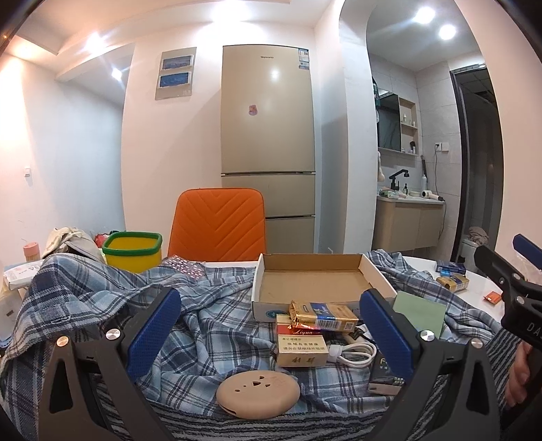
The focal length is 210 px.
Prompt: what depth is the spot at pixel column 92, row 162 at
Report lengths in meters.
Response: 2.143

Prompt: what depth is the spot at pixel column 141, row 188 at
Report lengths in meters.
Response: 1.501

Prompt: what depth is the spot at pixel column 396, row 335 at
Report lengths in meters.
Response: 0.065

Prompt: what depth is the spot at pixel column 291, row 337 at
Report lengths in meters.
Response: 0.222

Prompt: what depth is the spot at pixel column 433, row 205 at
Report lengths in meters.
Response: 1.415

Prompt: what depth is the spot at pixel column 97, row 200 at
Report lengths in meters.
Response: 2.319

